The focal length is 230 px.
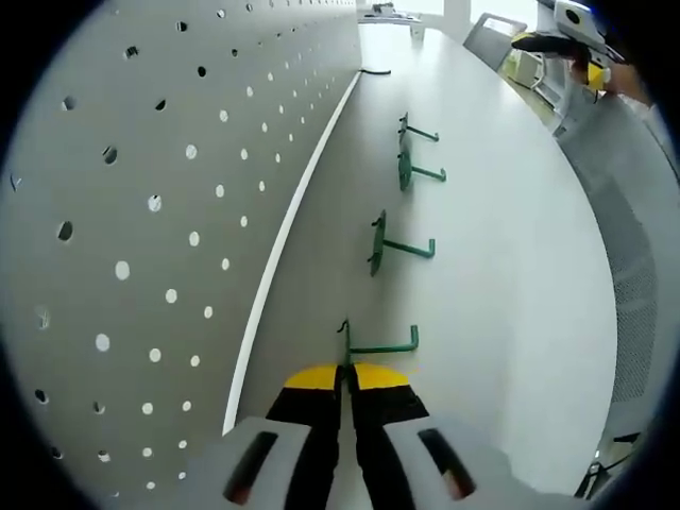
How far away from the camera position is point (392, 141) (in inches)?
7.97

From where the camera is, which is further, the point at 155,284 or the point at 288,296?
the point at 288,296

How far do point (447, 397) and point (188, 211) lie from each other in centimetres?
16.5

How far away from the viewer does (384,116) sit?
227 millimetres

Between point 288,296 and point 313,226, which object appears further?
point 313,226

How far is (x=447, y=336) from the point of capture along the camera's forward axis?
0.12m

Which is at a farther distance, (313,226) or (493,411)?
(313,226)

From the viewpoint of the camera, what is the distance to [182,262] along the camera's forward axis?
74 mm

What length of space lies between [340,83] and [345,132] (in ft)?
0.28

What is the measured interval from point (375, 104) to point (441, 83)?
0.17 metres

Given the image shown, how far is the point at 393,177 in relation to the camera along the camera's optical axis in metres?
0.18

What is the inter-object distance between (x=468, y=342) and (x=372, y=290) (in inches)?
2.82

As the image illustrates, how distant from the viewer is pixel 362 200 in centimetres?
17.2

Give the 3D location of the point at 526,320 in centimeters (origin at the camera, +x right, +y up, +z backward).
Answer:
(13.1, -4.3, -11.6)

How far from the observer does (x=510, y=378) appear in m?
0.10

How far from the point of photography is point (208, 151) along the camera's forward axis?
0.249 ft

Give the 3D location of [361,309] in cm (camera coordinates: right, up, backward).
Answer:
(1.2, -3.1, -13.7)

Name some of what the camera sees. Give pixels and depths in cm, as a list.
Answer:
- upright white pegboard (159,213): 5.9 cm
- white table (510,276): 13.1 cm
